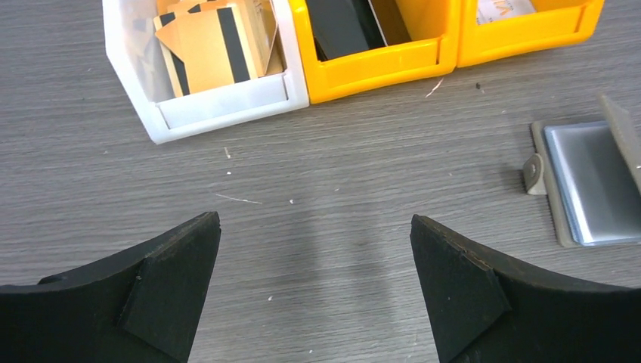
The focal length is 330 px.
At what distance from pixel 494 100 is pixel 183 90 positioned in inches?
10.32

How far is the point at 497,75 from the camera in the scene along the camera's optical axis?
0.290 meters

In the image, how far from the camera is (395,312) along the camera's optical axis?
0.231 meters

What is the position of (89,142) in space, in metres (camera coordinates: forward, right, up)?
(0.271, -0.193, 0.033)

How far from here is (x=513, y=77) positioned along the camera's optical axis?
0.948 ft

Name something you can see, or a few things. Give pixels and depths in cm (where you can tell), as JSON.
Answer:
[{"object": "pale blue card", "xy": [597, 182], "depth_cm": 24.5}, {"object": "card holder", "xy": [561, 219], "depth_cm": 24.9}, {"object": "white bin", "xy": [227, 110], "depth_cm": 24.0}, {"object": "lid", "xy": [623, 128]}]

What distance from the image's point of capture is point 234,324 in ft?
0.751

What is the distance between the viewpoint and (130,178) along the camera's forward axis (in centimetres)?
26.1

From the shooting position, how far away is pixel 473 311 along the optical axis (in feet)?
0.296

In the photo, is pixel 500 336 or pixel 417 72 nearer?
pixel 500 336

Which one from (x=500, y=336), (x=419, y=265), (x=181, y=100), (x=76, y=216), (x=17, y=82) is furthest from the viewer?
(x=17, y=82)

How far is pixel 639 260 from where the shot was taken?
0.241 metres

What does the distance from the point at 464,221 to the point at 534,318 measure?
0.198m

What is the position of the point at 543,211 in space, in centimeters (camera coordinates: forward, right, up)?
(25.2, 17.4, -2.3)

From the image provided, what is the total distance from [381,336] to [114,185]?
23.5cm

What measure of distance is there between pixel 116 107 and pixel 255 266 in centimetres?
18.5

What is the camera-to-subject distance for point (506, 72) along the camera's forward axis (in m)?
0.291

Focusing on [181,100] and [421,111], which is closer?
[181,100]
